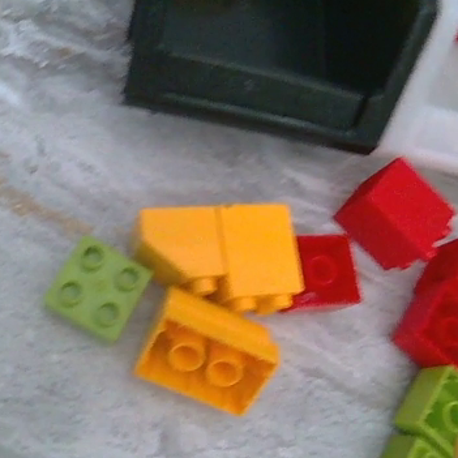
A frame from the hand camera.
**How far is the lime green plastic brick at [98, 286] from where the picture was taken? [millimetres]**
196 mm.

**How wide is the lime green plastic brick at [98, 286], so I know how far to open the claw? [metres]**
0.031 m.

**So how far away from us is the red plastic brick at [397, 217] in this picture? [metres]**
0.231 m.

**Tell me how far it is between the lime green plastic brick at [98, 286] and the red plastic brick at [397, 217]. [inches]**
5.4 in.

